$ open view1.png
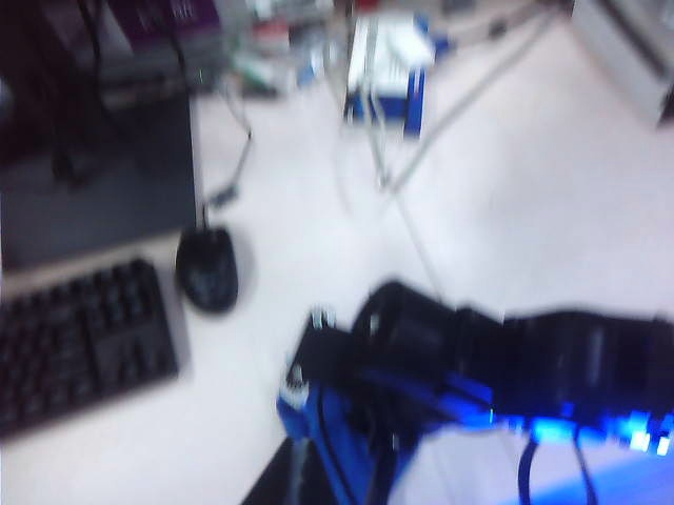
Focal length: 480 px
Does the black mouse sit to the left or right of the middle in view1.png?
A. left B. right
A. left
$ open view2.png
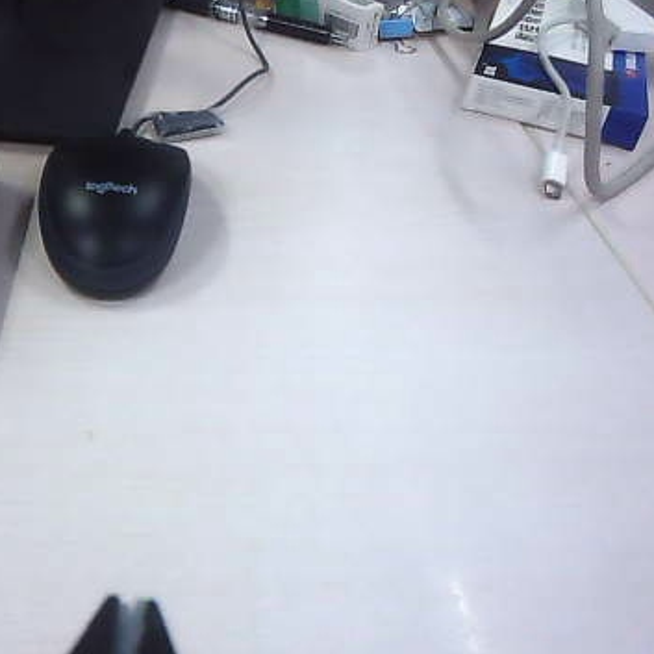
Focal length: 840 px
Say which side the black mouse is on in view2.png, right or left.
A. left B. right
A. left
